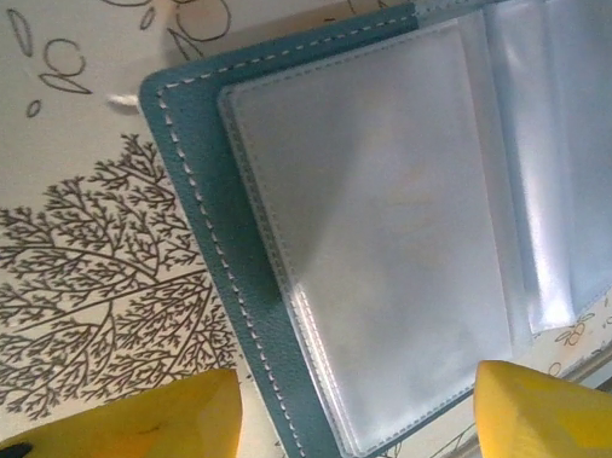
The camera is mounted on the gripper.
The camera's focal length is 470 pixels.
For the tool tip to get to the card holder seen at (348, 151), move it 0cm to the left, 4cm up and 2cm forward.
